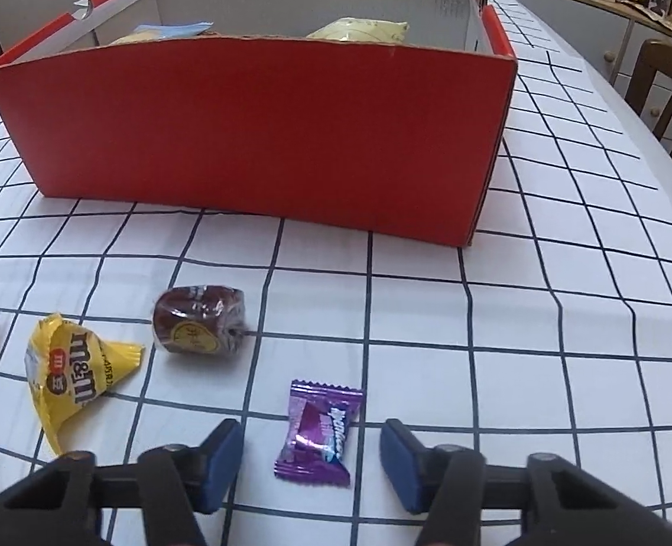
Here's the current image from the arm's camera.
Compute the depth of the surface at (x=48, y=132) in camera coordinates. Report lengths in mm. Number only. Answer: 211
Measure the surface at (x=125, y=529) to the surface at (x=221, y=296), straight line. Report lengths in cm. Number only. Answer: 10.3
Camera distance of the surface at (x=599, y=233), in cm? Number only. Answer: 24.4
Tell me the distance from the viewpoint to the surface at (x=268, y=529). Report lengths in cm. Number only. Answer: 14.2
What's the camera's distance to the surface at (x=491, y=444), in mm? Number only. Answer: 164
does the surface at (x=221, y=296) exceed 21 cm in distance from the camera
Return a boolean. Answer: false
